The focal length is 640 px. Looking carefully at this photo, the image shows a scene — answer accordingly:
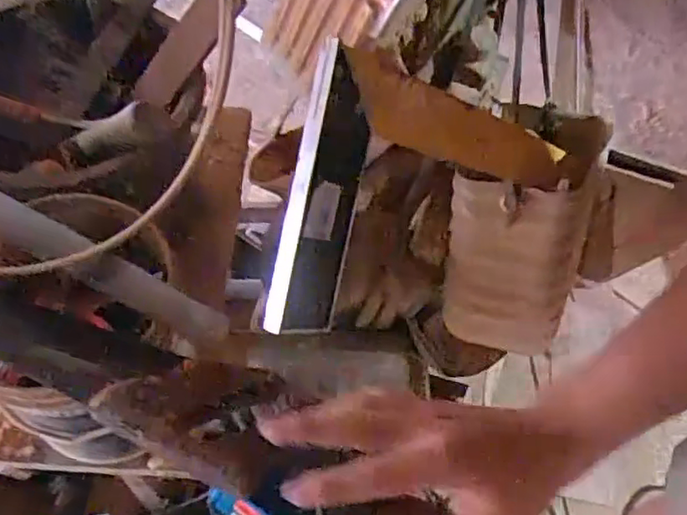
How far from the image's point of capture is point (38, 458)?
2.052 ft

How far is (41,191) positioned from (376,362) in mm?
407

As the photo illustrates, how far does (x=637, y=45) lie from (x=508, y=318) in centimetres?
163.6

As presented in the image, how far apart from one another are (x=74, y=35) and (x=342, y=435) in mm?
525

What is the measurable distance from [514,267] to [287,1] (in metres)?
0.280

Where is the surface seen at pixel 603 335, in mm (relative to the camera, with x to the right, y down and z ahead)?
(549, 165, 1347)

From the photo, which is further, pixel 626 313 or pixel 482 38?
pixel 626 313

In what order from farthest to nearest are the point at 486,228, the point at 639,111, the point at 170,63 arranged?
1. the point at 639,111
2. the point at 170,63
3. the point at 486,228

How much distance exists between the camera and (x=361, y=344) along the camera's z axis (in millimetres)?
753

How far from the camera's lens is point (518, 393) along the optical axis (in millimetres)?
757

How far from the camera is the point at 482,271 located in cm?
55.2

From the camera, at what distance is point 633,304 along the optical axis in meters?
1.332

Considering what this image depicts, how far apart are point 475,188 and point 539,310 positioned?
134 mm

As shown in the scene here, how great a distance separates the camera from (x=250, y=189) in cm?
52.9

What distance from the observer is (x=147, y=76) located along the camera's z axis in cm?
64.4

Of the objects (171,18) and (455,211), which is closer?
(455,211)

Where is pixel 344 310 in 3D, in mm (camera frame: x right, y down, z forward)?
(1, 62, 750)

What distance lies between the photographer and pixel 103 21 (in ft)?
2.195

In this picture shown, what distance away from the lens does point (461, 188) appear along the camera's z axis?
0.513 meters

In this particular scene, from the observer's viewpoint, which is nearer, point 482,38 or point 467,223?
point 482,38

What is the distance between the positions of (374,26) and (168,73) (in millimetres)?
287

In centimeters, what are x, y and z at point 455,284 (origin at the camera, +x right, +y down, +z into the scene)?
(10.0, 2.4, 56.8)

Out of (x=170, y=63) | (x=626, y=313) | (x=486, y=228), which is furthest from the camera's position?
(x=626, y=313)
